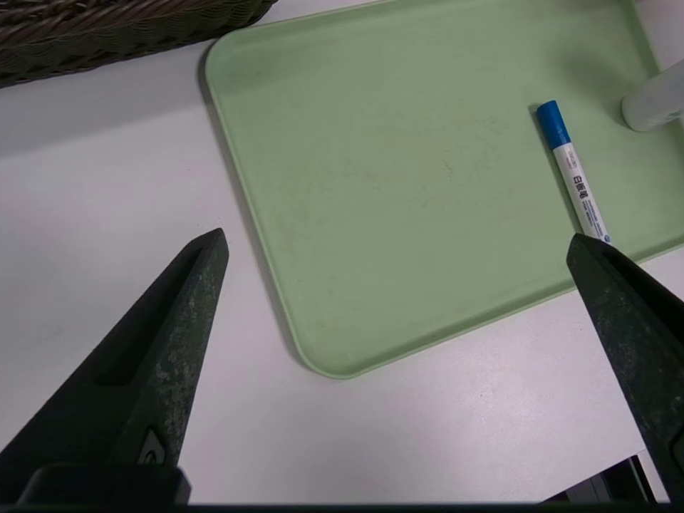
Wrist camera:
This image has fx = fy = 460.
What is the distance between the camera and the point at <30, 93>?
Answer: 33.1 centimetres.
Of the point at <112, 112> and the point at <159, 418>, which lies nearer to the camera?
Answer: The point at <159, 418>.
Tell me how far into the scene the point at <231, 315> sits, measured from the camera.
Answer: 32.8 centimetres.
